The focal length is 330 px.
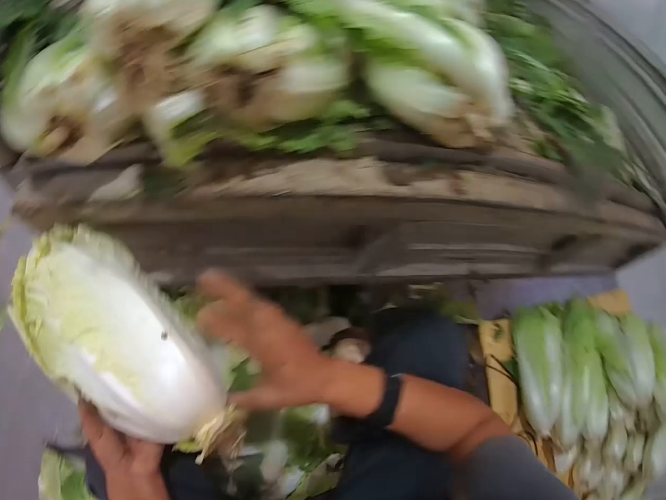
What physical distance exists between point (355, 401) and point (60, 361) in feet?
0.941

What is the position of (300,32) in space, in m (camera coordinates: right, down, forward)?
(-0.020, -0.214, 0.270)

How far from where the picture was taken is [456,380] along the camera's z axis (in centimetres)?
117.2

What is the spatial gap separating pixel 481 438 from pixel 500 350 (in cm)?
36.0

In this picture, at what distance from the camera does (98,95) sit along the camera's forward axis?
0.702 feet

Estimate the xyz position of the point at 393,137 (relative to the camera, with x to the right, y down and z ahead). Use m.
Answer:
(0.073, -0.126, 0.352)

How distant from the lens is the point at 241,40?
0.776 feet

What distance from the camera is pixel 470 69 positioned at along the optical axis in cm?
27.1

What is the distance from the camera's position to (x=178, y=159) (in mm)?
258

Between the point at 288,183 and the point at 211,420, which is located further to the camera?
the point at 288,183

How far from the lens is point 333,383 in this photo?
12.01 inches

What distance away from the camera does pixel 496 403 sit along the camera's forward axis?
550 millimetres

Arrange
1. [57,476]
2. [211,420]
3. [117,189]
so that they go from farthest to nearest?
[57,476]
[117,189]
[211,420]

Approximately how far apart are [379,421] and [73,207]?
407mm

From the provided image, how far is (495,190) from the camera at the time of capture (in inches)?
14.90

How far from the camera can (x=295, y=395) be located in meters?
0.289

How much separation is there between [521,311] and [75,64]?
2.772ft

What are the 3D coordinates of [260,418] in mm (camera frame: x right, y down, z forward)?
(-157, 398, 685)

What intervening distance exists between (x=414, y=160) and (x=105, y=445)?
1.437ft

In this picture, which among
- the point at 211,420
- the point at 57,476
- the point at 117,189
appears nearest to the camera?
the point at 211,420

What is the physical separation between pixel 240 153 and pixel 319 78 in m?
0.116

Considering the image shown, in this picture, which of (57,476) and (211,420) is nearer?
(211,420)

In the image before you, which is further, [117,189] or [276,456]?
[276,456]
